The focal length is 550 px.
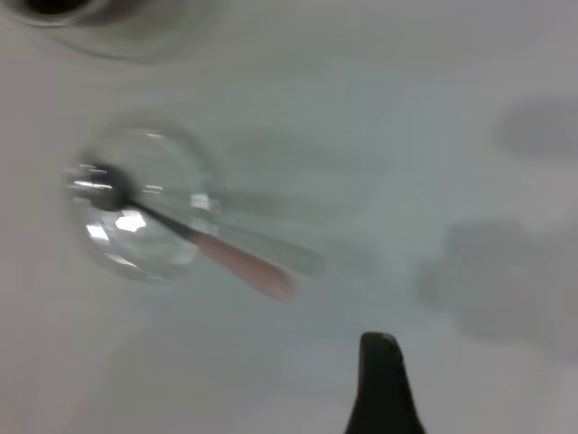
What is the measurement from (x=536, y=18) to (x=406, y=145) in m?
0.078

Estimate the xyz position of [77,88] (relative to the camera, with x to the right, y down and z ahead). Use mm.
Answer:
(-118, -77, 316)

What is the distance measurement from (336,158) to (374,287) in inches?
2.65

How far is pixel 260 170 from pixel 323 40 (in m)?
0.072

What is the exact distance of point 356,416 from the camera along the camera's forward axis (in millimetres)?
91

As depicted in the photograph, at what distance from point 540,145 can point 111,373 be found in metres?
0.265

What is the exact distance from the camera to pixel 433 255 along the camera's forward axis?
26.6 cm

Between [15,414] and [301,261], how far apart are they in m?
0.221

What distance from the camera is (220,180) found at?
0.976 feet

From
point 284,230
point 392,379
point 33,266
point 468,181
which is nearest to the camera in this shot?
point 392,379

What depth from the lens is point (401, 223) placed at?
0.269 meters

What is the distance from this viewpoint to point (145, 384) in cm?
32.4

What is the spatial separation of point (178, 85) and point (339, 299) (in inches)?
5.65

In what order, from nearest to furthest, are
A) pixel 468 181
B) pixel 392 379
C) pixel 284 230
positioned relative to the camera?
pixel 392 379 < pixel 468 181 < pixel 284 230

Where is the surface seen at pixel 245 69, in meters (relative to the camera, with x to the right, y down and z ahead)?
(-0.020, -0.079, 0.286)

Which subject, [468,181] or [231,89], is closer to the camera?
[468,181]

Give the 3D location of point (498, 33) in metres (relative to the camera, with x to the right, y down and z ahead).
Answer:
(0.097, -0.085, 0.250)

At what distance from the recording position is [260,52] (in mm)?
283

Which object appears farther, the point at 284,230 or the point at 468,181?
the point at 284,230

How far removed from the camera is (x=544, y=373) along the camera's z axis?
254mm

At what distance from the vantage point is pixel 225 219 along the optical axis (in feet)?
0.981

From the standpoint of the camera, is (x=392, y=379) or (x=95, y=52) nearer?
(x=392, y=379)

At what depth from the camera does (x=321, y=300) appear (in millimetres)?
285
